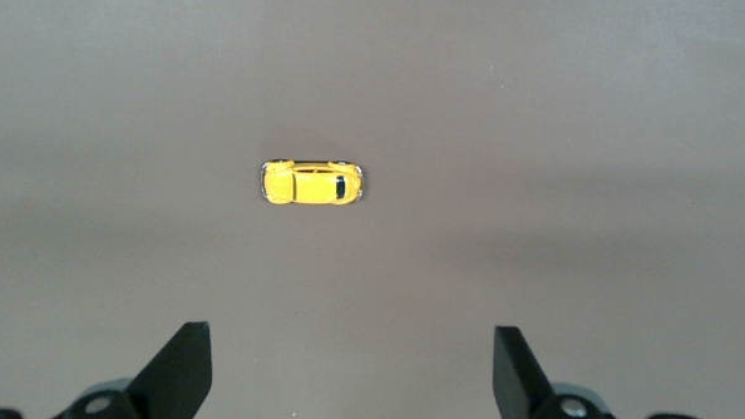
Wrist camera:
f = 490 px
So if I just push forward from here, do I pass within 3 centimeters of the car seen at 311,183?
No.

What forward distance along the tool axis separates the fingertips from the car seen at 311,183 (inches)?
13.7

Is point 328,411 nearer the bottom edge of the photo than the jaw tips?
Yes.

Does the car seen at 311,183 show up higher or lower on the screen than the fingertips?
Higher.

